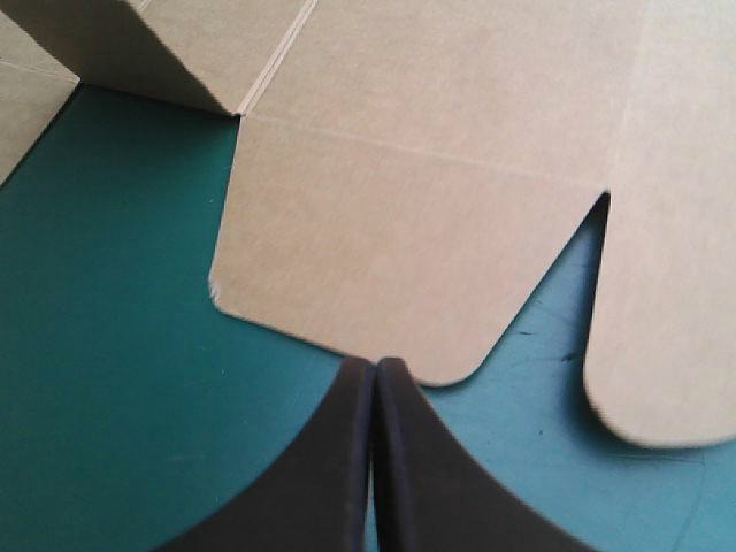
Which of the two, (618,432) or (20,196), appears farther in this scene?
(20,196)

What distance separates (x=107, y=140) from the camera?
11.65 inches

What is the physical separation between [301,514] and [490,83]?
0.27m

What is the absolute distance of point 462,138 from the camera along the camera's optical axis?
278 mm

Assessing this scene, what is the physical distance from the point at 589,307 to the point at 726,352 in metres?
0.05

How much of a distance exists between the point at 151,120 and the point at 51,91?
6.5cm

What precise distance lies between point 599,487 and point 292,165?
0.19m

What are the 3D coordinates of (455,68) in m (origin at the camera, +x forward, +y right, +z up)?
(0.301, 0.047, 0.096)

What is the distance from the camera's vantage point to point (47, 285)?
0.26 m

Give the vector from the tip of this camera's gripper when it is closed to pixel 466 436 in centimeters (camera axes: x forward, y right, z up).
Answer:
(9.0, 3.6, -3.8)

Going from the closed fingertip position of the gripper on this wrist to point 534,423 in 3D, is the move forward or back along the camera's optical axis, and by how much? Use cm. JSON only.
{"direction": "forward", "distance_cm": 9.0}

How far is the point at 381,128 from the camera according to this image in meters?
0.28

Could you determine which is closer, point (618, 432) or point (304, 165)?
point (618, 432)

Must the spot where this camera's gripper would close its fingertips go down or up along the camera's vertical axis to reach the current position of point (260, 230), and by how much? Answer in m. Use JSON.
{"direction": "up", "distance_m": 0.041}

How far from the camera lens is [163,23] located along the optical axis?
33.2 cm

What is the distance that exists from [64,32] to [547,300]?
0.796 ft

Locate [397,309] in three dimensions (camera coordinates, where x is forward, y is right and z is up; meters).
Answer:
(0.237, 0.013, -0.025)

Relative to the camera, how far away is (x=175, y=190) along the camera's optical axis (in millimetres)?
278

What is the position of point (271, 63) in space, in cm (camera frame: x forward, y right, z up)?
(31.2, -5.2, 10.1)

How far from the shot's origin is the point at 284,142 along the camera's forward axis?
0.939 feet

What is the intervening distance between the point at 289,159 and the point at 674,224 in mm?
176

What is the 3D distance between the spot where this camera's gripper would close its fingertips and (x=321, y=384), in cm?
10.8

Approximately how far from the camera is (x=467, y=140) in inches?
10.93

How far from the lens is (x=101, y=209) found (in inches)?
10.83
